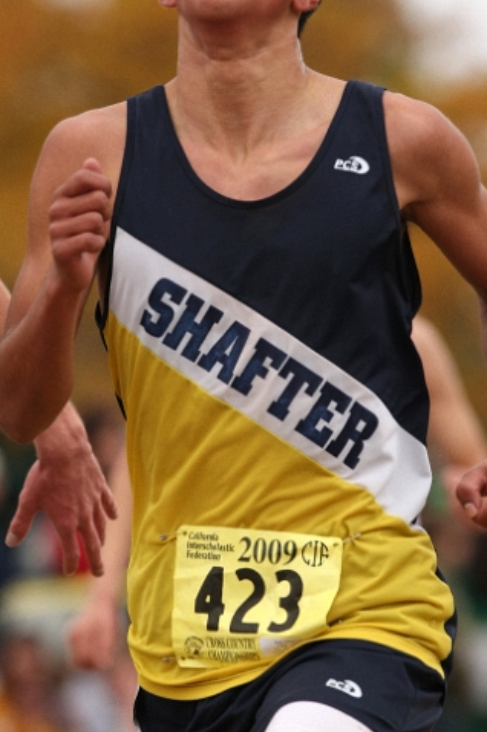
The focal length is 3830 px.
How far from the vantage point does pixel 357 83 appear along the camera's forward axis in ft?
32.4

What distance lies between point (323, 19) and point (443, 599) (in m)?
39.5

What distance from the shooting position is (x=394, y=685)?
8.84 m

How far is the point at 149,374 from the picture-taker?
9.44 meters

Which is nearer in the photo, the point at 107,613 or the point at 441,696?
the point at 441,696

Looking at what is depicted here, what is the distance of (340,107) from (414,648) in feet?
4.89

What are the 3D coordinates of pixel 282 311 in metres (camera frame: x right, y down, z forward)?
(0.09, -0.13, 9.30)

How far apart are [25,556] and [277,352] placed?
11.3 meters

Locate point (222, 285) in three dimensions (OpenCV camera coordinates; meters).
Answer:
(-0.05, -0.20, 9.35)

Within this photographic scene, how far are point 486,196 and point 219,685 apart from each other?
153 centimetres

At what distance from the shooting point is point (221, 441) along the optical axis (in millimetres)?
9252

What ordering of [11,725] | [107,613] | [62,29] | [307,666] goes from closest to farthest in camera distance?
[307,666] → [107,613] → [11,725] → [62,29]

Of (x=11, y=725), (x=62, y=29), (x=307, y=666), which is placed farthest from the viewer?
(x=62, y=29)

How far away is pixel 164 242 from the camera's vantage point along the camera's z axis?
941cm

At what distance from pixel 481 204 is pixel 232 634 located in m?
1.38

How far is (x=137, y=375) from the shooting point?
31.1ft

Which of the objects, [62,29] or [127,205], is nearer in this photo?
[127,205]

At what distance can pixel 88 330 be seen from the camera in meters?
49.5

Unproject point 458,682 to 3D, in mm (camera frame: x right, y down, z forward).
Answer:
(1282, 1884, 22853)

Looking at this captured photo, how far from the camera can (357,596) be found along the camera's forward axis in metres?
8.98

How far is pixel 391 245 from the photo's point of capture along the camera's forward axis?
370 inches

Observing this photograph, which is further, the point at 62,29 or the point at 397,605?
the point at 62,29

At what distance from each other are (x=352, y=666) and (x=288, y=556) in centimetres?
38
